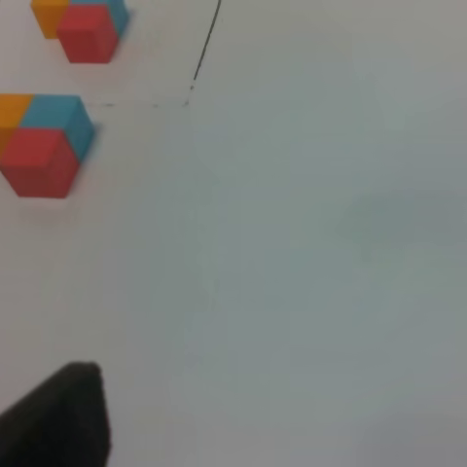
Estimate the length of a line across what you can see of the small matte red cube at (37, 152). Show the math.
Actual span ~ 5.1 cm
Endpoints: (37, 197), (38, 129)
Span in pixels = sqrt((38 - 37)**2 + (197 - 129)**2) = 68 px
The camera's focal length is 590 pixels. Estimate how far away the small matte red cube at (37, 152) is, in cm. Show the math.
Depth = focal length * actual span / span in pixels = 590 * 5.1 / 68 = 44.2 cm
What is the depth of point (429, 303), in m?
0.396
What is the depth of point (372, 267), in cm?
41.5
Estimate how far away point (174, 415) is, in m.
0.351
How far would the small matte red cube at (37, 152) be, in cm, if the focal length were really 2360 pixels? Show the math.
Depth = focal length * actual span / span in pixels = 2360 * 5.1 / 68 = 177.0 cm
